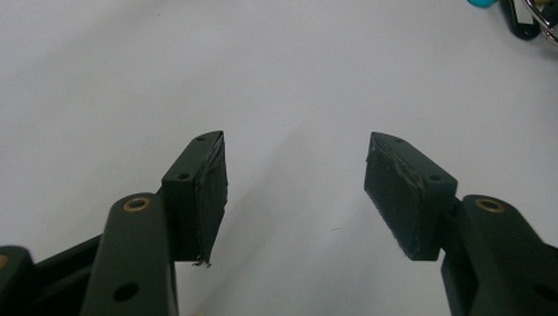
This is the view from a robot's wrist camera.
[request] Looking at this photo, what's the depth of the spot at (265, 154)? Answer in a sentence.
[reply] From the lens, the spot at (265, 154) is about 154 mm away.
[request] How much extra distance from the camera does the spot at (232, 224) have compared with the spot at (438, 177)? Answer in a sentence.
[reply] The spot at (232, 224) is farther from the camera than the spot at (438, 177) by 61 mm.
[request] What's the z-distance of the spot at (116, 167) from the camera? Answer in a sentence.
[reply] The camera sees the spot at (116, 167) at a depth of 143 mm.
[request] Depth to the spot at (144, 170), please. Answer in a sentence.
[reply] From the lens, the spot at (144, 170) is about 144 mm away.
[request] Distance between the spot at (355, 129) and the spot at (116, 167) please
Answer in a sentence.
[reply] The spot at (355, 129) and the spot at (116, 167) are 130 mm apart.
